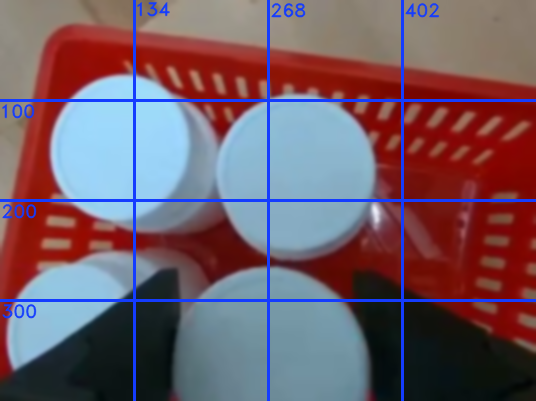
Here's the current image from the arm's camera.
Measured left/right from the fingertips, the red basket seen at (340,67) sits 0.7 inches right.
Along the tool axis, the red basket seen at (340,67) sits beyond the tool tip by 1.0 inches.
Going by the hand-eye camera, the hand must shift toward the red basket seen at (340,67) up.
